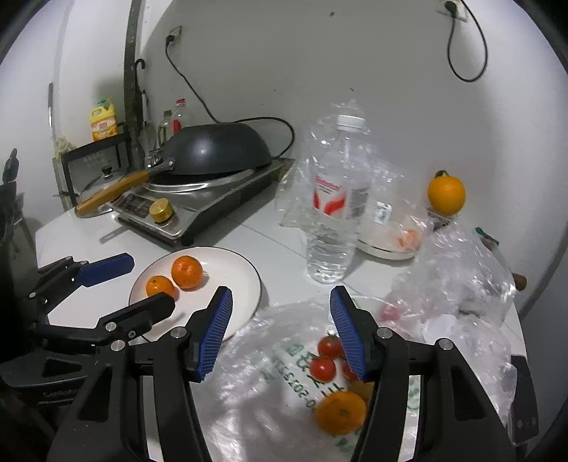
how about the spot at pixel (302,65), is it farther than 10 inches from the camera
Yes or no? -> Yes
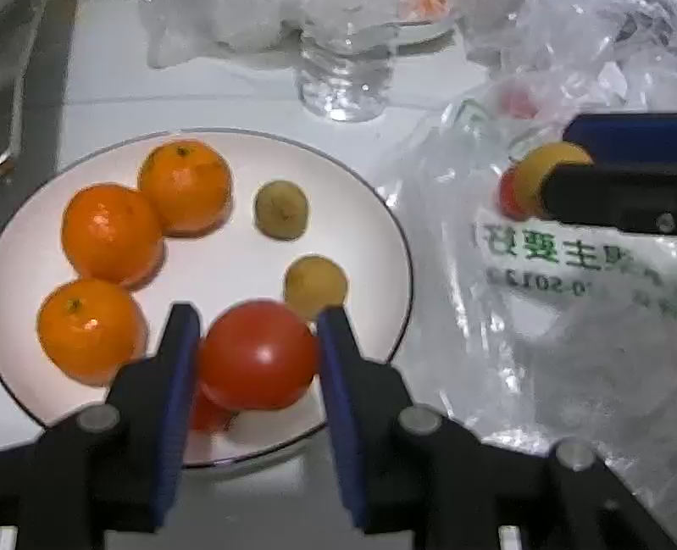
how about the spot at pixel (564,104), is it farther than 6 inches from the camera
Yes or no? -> Yes
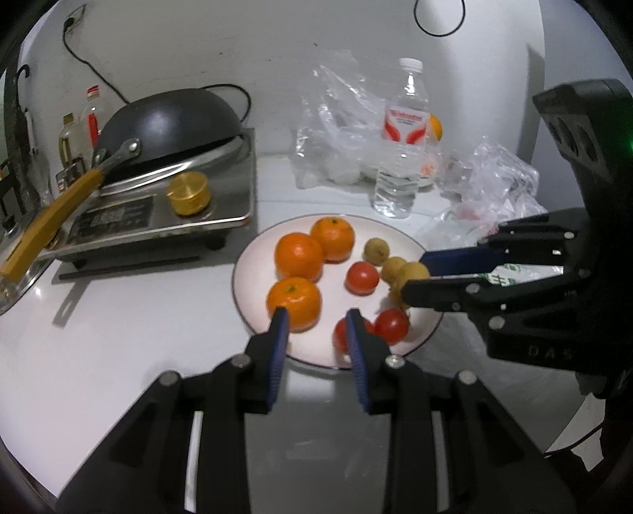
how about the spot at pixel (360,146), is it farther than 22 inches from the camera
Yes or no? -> No
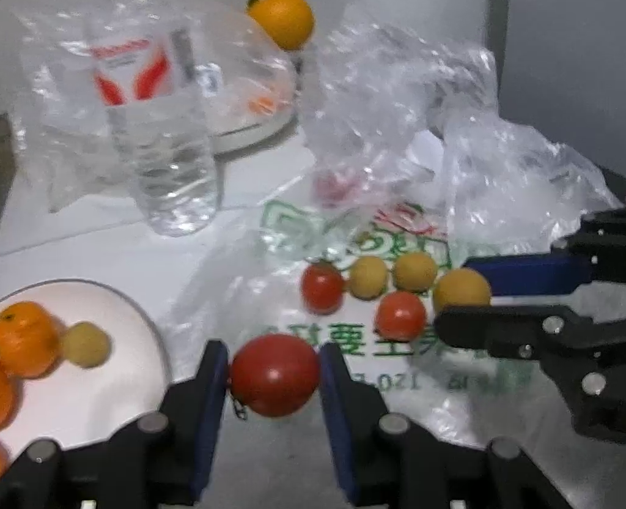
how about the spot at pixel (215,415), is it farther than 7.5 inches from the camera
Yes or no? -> No
